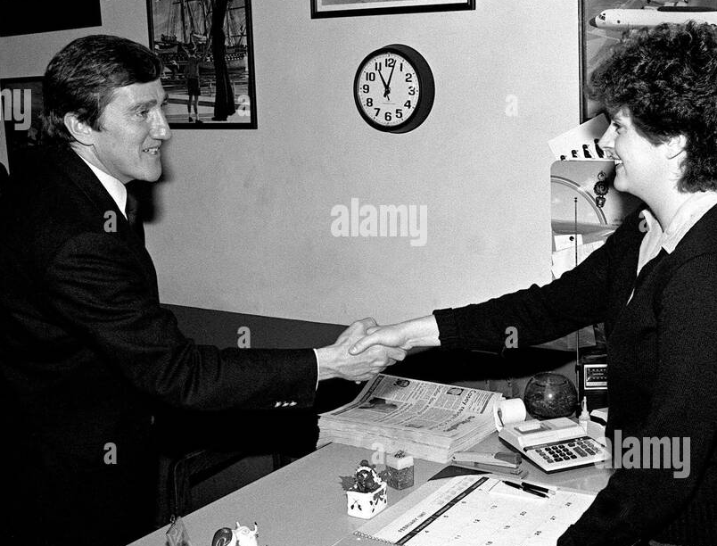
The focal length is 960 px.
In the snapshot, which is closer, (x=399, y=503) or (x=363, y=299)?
(x=399, y=503)

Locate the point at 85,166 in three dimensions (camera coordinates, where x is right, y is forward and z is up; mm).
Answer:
(-609, 2164, 238)

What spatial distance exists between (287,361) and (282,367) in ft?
0.06

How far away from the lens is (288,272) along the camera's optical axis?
3.75 metres

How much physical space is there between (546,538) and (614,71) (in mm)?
974

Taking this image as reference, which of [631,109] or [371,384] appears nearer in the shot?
[631,109]

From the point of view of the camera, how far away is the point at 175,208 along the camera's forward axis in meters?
4.02

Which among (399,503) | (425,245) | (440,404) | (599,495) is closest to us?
(599,495)

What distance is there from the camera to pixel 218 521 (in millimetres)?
2188

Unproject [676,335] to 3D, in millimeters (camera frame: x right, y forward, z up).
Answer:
(547, 1651, -108)

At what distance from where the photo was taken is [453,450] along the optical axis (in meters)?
2.51

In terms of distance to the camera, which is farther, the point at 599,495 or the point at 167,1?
the point at 167,1

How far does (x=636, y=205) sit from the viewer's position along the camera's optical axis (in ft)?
10.1

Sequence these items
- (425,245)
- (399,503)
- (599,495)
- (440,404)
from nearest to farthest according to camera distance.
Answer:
(599,495) → (399,503) → (440,404) → (425,245)

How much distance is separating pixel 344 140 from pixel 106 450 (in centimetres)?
171

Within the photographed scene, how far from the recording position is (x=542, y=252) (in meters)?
3.17

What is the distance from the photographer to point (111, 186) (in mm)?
2259

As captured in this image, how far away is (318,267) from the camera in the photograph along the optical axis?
3660 mm

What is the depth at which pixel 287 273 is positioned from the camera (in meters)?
3.75

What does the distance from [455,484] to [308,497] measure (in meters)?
0.36

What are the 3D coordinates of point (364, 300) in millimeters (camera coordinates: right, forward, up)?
(22, 3568, -101)

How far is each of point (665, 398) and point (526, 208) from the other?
1.60 metres

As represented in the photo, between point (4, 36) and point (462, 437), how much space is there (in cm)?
311
